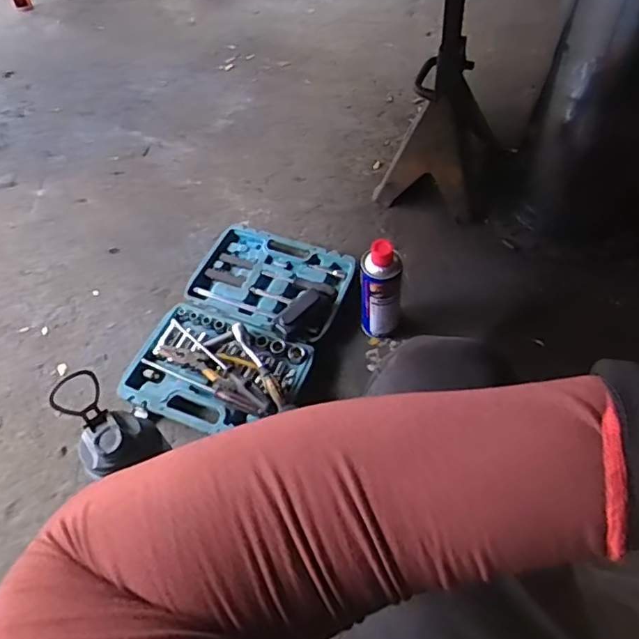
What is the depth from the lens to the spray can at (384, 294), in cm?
87.0
